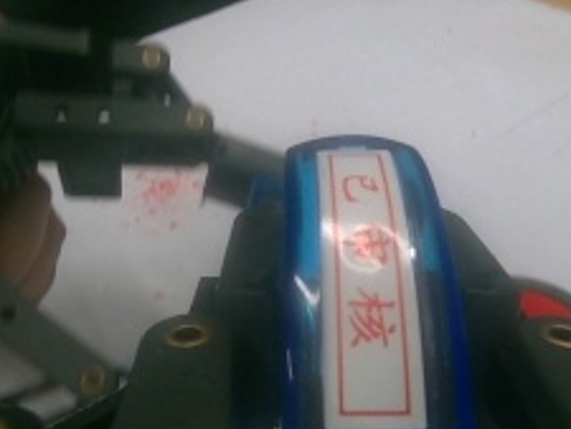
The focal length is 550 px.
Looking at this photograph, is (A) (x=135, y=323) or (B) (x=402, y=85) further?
(B) (x=402, y=85)

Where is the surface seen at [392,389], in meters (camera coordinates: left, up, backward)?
(-0.014, -0.024, -0.073)

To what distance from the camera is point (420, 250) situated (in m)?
0.08

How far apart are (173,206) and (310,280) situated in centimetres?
22.4

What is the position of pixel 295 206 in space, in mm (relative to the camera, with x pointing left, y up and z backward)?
(-2, 1, -88)

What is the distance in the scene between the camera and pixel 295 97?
361 millimetres

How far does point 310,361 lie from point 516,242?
0.20 metres

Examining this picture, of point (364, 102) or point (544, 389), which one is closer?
point (544, 389)

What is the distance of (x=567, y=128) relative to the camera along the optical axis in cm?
30.9

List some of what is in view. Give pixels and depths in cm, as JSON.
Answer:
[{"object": "glossy blue plastic stamp", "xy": [374, 310], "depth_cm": 7.7}]

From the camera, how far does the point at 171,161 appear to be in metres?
0.16

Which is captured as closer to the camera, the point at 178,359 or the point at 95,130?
the point at 178,359

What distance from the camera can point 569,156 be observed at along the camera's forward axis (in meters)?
0.29

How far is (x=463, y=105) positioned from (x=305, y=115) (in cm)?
9.6

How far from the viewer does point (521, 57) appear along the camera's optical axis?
1.214 ft

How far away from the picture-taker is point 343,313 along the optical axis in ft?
0.25

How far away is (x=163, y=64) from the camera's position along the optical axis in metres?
0.15

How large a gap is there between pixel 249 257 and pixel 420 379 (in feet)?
0.10
